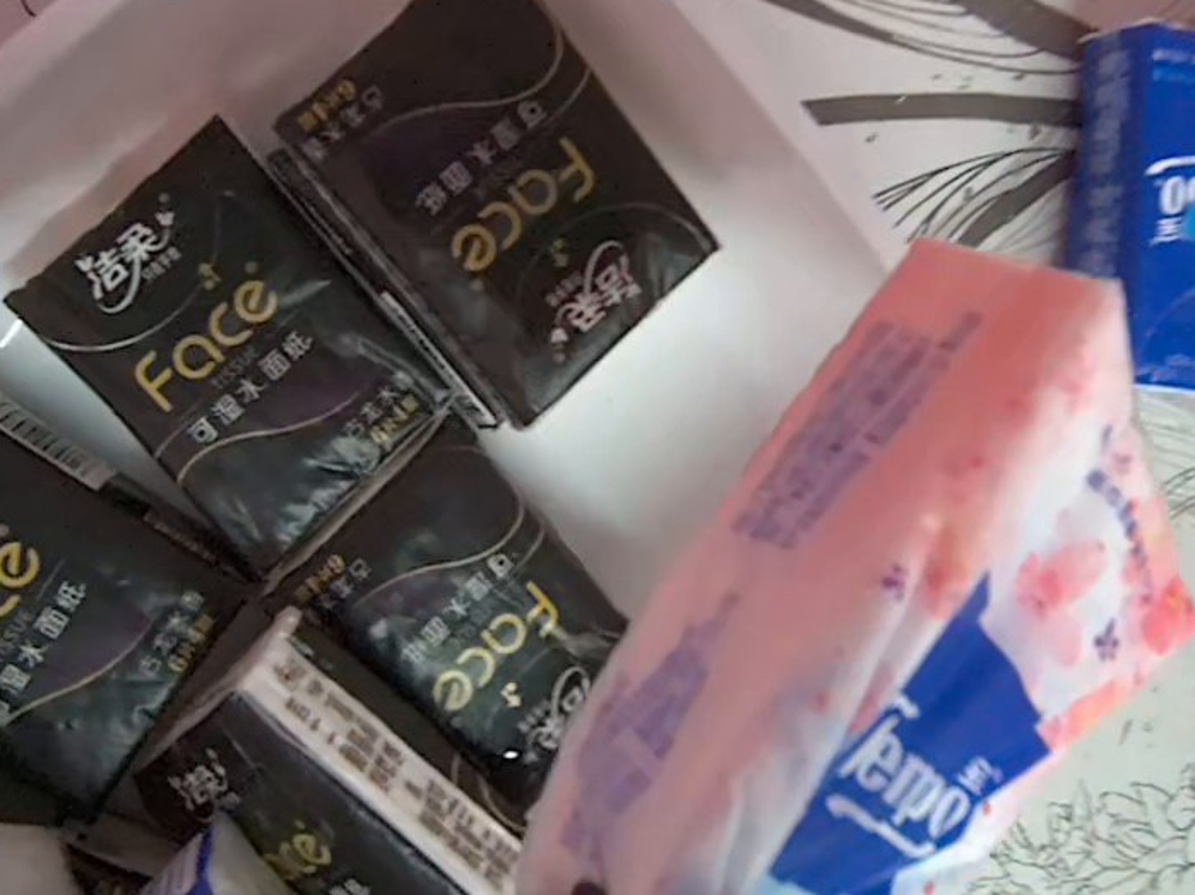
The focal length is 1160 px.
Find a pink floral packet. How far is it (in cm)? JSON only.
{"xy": [889, 601], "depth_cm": 8.3}
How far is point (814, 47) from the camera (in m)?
0.253
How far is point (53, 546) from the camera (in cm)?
19.3
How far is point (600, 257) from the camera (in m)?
0.192
